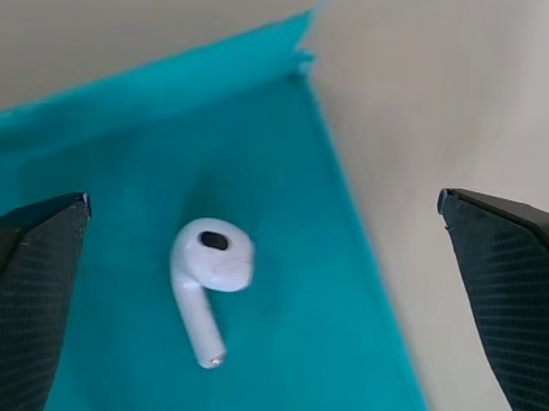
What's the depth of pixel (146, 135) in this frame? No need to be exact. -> 16 cm
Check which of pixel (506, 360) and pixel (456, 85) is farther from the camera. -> pixel (456, 85)
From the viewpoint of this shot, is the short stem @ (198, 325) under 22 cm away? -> yes
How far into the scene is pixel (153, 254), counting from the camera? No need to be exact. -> 16 cm
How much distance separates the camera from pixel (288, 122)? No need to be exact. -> 17 cm
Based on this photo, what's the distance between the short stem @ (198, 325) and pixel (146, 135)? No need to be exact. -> 6 cm
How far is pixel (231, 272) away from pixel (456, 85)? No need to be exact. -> 10 cm
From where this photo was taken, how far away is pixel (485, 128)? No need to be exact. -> 17 cm
